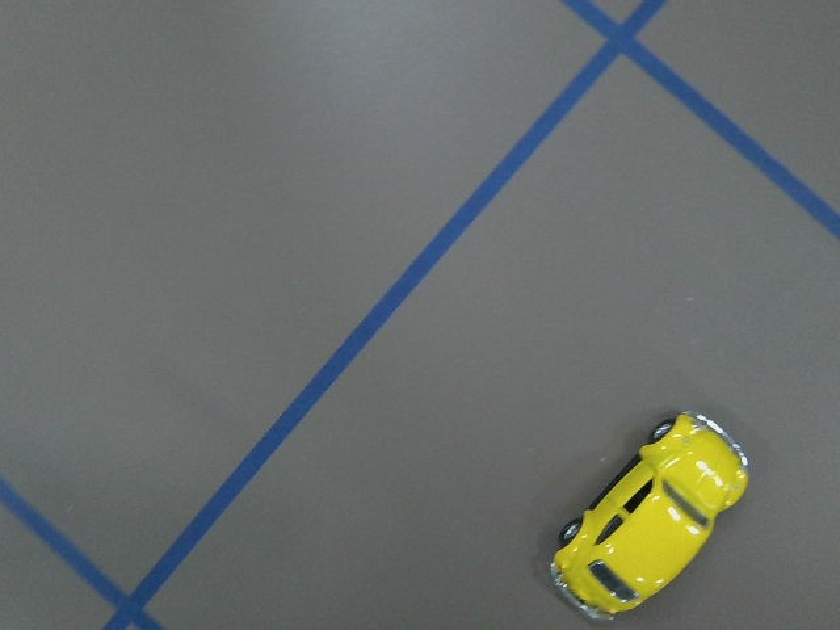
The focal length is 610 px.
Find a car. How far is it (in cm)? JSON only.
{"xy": [649, 524], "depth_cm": 28.4}
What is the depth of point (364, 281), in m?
0.320
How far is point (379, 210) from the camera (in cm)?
32.0
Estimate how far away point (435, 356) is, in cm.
31.8
